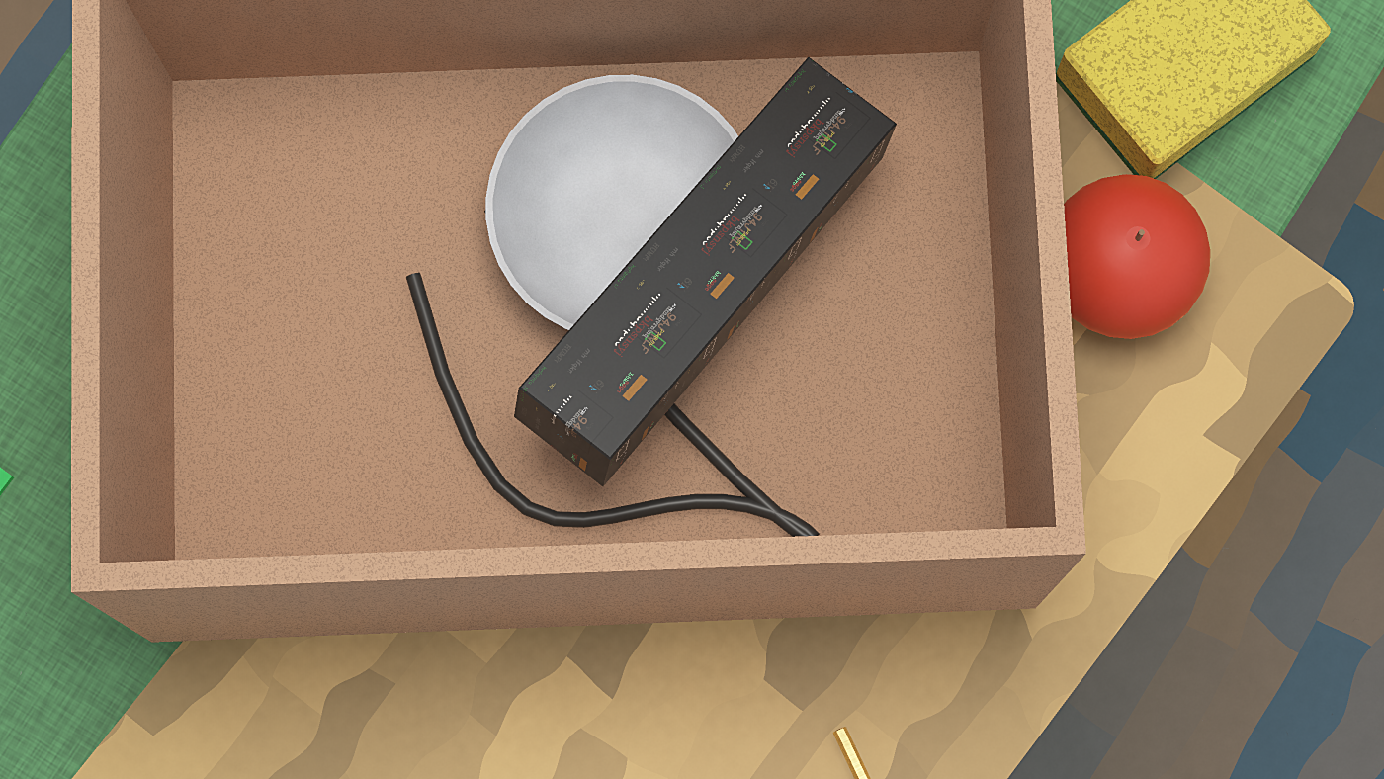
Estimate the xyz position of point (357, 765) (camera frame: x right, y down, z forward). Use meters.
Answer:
(-0.143, 0.160, 1.279)

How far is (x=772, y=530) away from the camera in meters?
1.295

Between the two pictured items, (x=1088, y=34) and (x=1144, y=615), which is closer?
(x=1088, y=34)

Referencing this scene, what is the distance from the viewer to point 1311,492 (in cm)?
205.5

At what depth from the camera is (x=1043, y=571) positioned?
46.16 inches

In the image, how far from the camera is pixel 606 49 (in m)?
1.314

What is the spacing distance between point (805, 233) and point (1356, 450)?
91.4 cm

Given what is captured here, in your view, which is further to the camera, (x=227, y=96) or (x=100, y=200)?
(x=227, y=96)

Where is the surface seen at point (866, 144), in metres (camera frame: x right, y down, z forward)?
(0.073, -0.103, 1.260)

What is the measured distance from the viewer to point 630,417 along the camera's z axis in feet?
3.968

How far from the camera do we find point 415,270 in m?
1.318

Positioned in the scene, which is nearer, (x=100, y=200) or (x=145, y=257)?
(x=100, y=200)

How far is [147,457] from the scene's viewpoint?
1236 millimetres

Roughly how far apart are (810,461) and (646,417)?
0.379 ft

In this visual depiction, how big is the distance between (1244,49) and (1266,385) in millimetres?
146

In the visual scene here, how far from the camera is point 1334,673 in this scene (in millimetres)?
2031

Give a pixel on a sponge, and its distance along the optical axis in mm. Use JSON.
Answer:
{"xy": [1183, 70], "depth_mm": 1299}

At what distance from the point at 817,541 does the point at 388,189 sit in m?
0.306
